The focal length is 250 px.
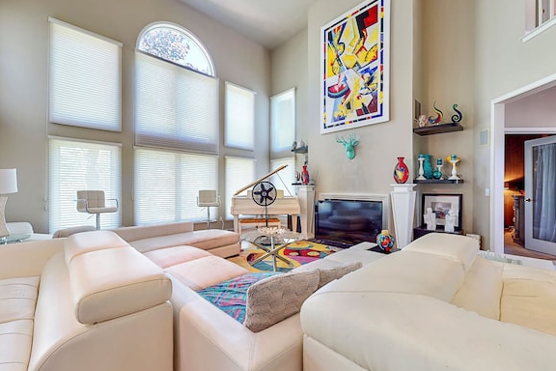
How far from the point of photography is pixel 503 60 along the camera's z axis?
3299 millimetres

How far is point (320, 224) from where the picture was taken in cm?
493

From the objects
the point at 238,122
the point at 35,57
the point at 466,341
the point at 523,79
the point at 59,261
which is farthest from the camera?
the point at 238,122

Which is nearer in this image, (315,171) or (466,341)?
(466,341)

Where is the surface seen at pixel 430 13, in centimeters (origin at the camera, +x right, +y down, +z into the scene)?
(255, -288, 428)

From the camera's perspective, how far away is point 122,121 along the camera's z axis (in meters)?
4.59

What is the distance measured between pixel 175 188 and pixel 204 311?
4575 mm

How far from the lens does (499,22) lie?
3393 mm

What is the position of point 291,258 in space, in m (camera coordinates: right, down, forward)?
(0.20, 1.06, 3.68)

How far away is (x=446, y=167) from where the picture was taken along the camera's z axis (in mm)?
4092

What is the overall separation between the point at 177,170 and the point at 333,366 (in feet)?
16.9

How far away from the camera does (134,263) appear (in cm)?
126

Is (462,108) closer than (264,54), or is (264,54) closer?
(462,108)

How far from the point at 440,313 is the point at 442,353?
5.5 inches

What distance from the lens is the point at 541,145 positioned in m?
4.42

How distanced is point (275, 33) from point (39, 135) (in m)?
5.29

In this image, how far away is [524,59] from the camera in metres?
3.01

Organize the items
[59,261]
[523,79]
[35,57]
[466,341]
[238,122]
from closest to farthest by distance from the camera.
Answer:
[466,341] → [59,261] → [523,79] → [35,57] → [238,122]

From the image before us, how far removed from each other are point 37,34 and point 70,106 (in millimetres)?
1087

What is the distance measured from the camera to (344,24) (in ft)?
15.4

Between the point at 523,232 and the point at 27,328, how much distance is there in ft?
23.2

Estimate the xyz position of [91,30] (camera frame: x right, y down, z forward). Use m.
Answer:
(-3.16, -2.62, 4.28)

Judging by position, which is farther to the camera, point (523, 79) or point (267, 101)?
point (267, 101)
